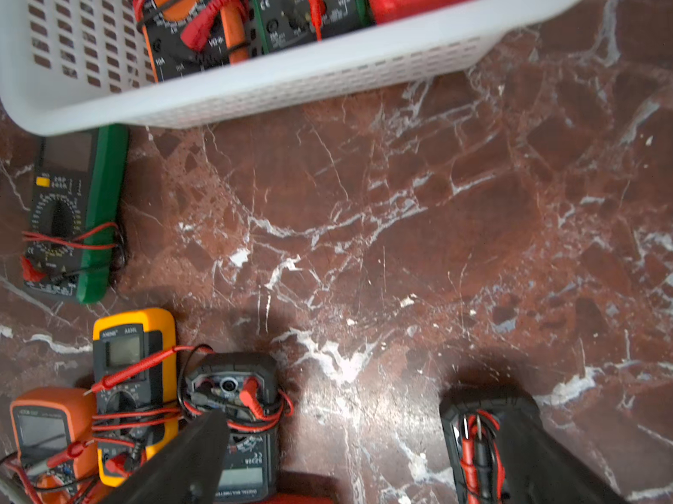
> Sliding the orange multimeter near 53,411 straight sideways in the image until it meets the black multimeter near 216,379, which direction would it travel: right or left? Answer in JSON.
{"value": "right"}
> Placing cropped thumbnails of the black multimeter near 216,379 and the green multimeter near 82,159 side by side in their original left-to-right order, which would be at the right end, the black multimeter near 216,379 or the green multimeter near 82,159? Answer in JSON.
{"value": "the black multimeter"}
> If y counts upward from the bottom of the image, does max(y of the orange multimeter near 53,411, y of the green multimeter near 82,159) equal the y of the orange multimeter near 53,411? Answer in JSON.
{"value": "no"}
